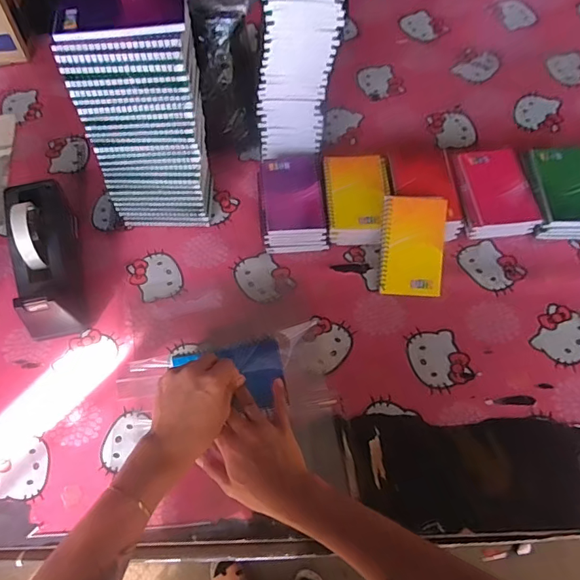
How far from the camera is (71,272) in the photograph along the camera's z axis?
0.608 metres

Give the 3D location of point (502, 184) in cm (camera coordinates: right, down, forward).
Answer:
(29.7, -14.4, 73.7)

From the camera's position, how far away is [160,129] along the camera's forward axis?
1.840 ft

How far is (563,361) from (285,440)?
0.400m

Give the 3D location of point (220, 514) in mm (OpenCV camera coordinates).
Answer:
(-84, 269, 507)

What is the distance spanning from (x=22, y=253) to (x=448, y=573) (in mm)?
587

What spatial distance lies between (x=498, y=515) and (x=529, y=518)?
3.5 cm

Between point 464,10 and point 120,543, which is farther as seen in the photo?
point 464,10

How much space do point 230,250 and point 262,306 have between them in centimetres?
10.3

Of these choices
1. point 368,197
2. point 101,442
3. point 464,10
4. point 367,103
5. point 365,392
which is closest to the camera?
point 101,442

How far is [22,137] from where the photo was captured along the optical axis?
79.0cm

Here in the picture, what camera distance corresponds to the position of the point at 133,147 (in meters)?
0.582

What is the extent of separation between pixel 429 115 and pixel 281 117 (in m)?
0.281

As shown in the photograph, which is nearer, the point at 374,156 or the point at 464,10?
the point at 374,156

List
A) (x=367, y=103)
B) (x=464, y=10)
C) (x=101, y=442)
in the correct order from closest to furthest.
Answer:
(x=101, y=442) → (x=367, y=103) → (x=464, y=10)

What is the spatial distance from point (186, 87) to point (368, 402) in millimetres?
428

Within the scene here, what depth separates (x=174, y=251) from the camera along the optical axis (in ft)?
2.237

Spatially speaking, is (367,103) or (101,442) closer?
(101,442)

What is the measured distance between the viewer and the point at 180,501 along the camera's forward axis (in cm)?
50.9

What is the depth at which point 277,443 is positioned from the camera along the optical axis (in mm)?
467

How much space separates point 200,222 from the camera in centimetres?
69.7

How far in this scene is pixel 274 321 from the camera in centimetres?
64.1

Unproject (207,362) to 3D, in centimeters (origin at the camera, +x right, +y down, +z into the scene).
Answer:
(-8.8, 7.8, 46.6)
